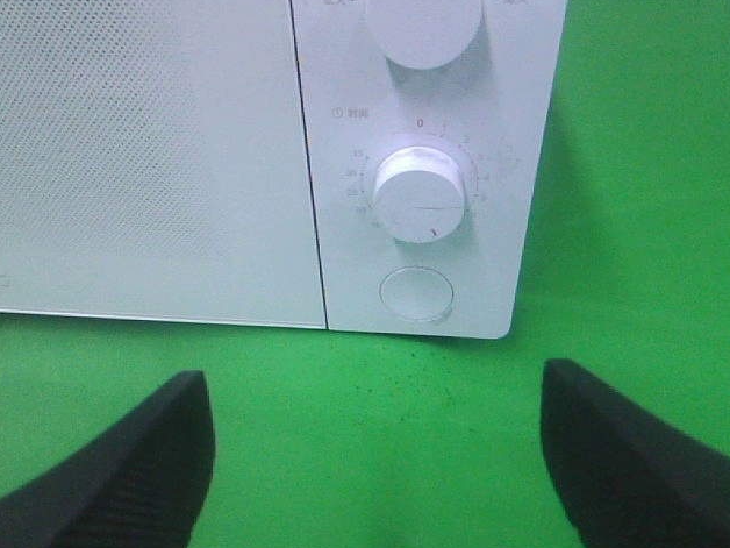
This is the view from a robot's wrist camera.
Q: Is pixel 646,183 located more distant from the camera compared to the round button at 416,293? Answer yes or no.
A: Yes.
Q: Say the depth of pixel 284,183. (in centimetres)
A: 24.9
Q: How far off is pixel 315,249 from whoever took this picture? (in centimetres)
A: 27.1
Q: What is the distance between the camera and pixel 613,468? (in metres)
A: 0.092
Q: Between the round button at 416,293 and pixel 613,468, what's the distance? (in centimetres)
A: 19.1
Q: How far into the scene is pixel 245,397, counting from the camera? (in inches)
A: 11.3
